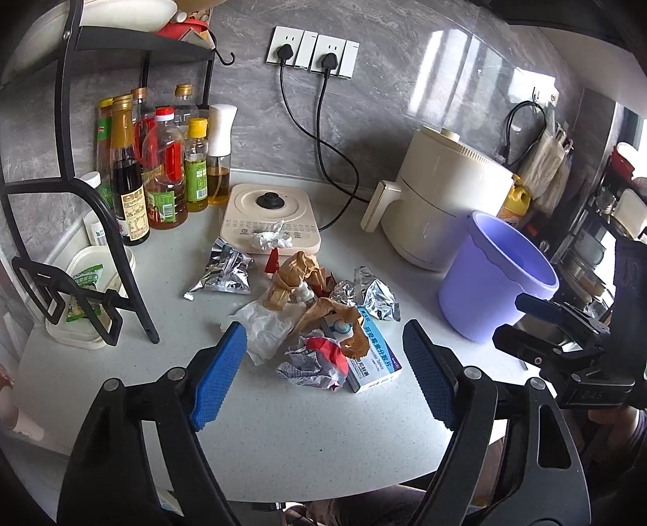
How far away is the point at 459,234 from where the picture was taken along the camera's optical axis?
0.400 meters

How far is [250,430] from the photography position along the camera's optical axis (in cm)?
19.6

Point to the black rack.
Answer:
(101, 259)

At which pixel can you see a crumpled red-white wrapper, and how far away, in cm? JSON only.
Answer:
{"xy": [318, 362], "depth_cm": 23.0}

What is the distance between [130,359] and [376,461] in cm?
29.3

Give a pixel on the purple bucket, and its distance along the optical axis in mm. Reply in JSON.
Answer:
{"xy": [497, 278], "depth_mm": 272}

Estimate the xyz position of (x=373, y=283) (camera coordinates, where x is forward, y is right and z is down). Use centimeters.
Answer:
(32.1, 6.6, 3.1)

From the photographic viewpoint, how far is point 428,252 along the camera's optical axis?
17.19 inches

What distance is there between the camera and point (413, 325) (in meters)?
0.105

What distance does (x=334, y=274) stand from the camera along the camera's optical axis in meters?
0.402

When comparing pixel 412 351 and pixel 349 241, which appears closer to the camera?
pixel 412 351

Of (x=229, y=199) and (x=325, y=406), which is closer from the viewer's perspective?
(x=325, y=406)

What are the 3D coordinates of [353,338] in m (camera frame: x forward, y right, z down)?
(0.253, 0.032, 0.084)

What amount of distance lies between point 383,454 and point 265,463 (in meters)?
0.122

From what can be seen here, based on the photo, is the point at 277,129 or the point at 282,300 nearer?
the point at 282,300

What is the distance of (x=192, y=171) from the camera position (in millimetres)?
389

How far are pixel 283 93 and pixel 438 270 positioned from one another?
1.540ft

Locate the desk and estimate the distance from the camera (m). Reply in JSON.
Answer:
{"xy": [282, 436], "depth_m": 0.200}

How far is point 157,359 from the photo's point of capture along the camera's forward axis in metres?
0.219

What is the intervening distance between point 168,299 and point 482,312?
1.455ft

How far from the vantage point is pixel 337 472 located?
0.587ft
